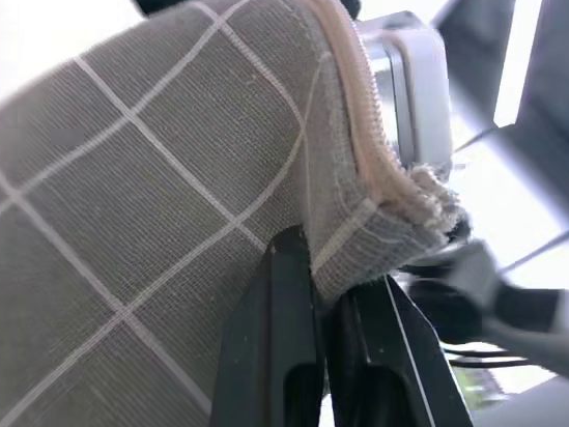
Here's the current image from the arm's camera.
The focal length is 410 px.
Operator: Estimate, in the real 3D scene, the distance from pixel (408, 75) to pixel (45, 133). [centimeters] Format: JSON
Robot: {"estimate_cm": 10.6}
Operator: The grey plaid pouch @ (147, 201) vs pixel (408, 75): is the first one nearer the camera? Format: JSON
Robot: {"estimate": true}
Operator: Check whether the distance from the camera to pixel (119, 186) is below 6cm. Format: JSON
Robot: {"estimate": false}
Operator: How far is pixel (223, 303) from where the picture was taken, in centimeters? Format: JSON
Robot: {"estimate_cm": 9.2}
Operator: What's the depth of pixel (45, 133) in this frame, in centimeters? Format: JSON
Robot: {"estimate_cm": 11.1}
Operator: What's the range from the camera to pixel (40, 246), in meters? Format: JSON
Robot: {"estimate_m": 0.097}
